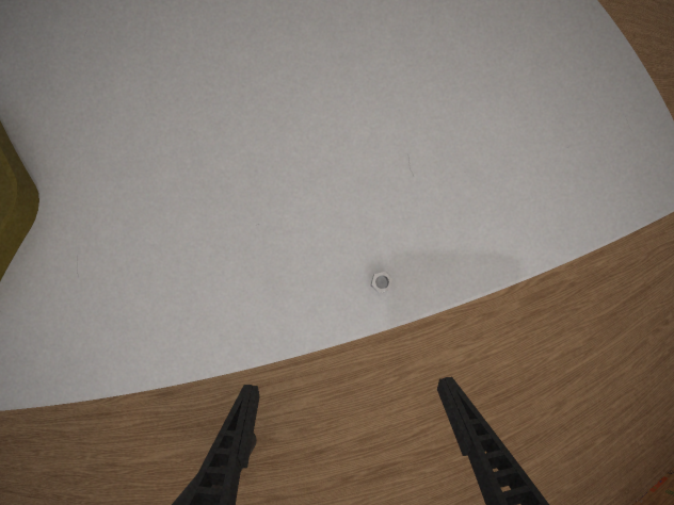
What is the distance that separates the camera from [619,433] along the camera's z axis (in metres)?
1.01

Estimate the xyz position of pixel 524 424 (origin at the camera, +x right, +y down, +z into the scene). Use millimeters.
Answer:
(673, 619, 1022)

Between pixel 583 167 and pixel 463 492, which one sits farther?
pixel 463 492

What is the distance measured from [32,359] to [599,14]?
0.58 metres

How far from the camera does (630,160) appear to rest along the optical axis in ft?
0.65

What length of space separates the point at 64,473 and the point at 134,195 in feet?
5.17

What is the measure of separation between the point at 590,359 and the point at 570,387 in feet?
0.46

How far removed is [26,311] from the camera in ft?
0.54

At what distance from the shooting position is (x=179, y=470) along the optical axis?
3.163 feet

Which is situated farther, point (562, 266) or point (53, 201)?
point (562, 266)

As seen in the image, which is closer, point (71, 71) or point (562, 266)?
point (71, 71)

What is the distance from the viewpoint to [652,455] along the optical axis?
3.227 feet

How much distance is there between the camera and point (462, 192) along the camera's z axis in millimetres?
186

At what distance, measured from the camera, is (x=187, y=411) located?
1.00 metres

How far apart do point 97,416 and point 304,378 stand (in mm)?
817

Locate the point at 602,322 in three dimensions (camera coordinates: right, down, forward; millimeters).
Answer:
(1056, 279, 1090)

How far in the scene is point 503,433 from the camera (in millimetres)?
1017
